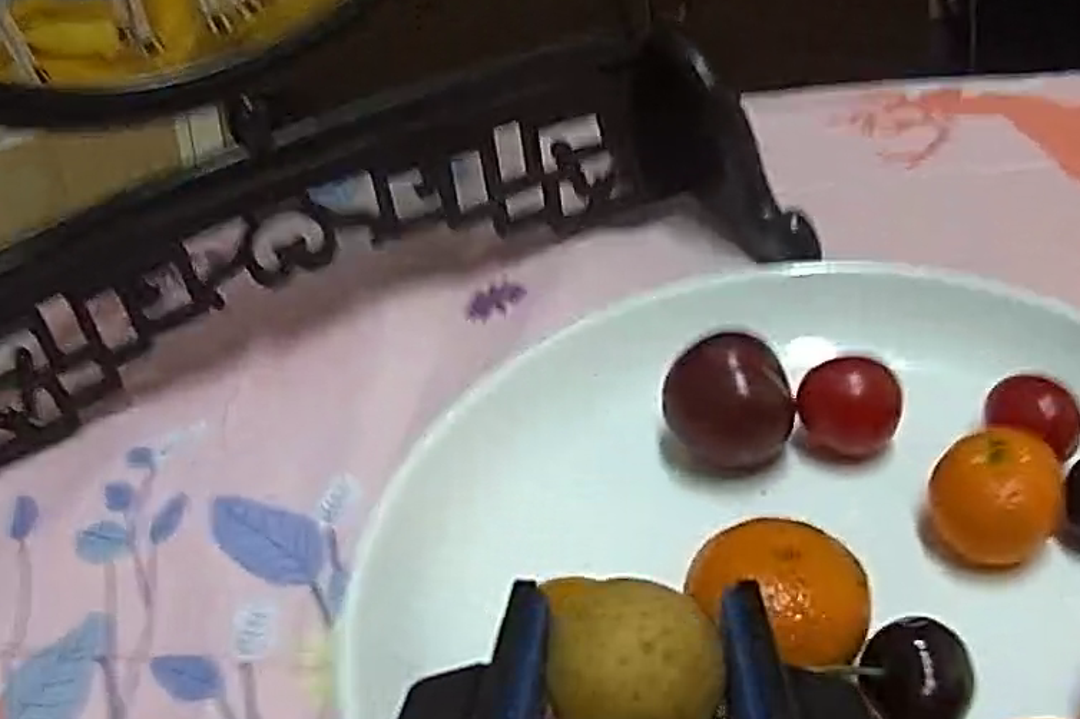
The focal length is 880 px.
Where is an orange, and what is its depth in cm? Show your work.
Pixel: (810, 580)
Endpoints: (709, 540), (865, 633)
Size in the image = √((865 − 709)² + (633 − 540)²) = 182 px
Actual size ≈ 4.2 cm
Distance from the camera = focal length × actual size ÷ size in the image = 880 × 4.2 ÷ 182 = 20.3 cm
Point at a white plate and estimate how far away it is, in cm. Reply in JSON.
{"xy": [546, 476], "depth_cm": 26.0}
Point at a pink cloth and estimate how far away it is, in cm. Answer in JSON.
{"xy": [156, 580], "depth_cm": 24.9}
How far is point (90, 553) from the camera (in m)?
0.261
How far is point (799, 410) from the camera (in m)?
0.261
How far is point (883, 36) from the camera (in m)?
1.003
